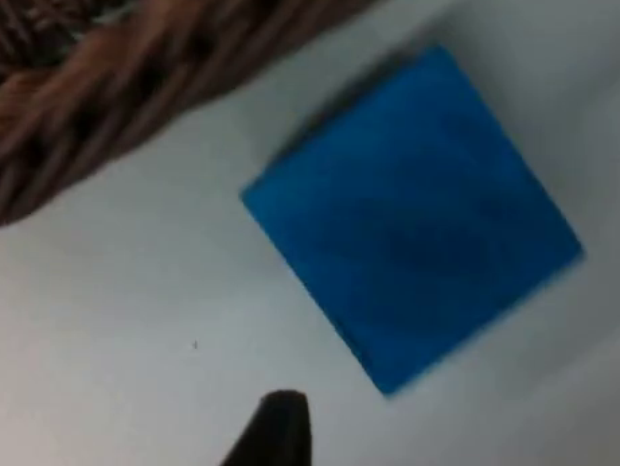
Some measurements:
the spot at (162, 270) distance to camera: 209 millimeters
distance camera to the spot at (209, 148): 205 millimeters
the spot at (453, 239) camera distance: 156 millimeters
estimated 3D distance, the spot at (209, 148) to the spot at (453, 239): 75 millimeters
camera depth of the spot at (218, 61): 140 millimeters
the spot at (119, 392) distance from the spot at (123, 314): 20 millimeters
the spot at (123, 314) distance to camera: 211 millimeters
